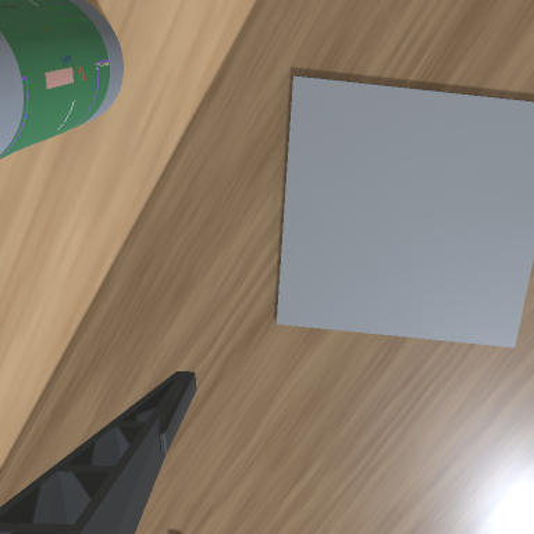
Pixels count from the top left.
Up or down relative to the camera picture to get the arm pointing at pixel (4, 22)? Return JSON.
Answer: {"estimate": "up"}
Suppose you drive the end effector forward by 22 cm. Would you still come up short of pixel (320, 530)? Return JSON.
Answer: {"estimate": false}
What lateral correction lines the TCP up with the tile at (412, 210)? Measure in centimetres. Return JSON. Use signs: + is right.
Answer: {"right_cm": 0.8}
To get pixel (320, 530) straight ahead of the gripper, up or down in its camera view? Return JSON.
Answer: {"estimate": "down"}
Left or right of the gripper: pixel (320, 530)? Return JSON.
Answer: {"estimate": "left"}
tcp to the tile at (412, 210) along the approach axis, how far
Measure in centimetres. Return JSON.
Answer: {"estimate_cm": 13.5}
